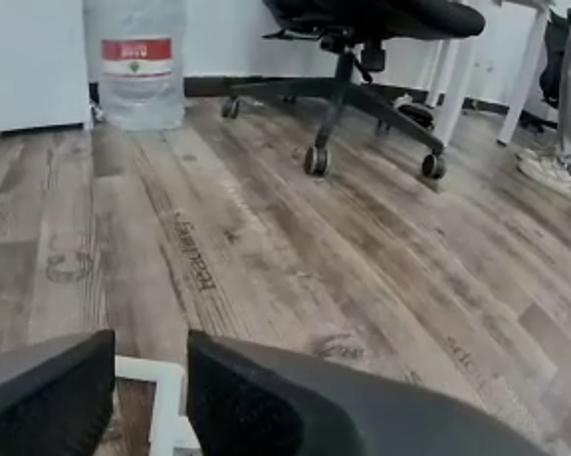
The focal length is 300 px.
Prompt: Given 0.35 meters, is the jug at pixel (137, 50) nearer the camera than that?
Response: no

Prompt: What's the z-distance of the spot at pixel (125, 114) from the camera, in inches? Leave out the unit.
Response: 26.5

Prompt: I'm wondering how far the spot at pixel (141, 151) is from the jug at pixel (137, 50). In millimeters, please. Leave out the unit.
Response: 265

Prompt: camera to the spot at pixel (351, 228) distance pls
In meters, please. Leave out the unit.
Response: 0.567

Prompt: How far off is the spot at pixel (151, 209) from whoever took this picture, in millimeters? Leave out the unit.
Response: 464

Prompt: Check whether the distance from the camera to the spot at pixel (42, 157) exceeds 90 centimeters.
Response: no

